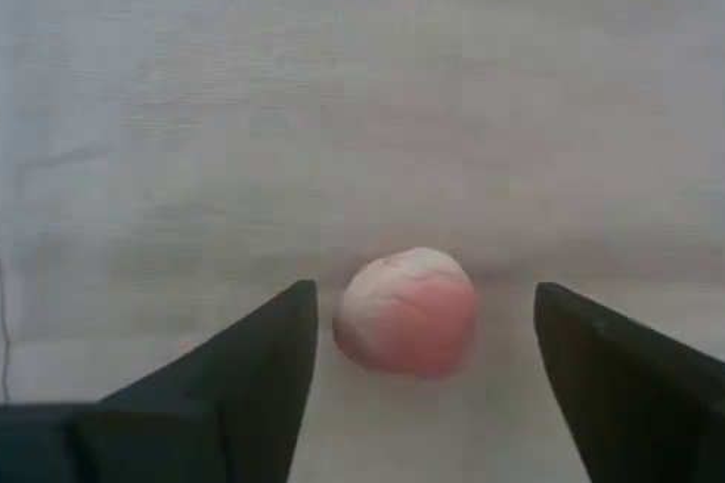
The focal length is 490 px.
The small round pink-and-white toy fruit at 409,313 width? 2.9 centimeters
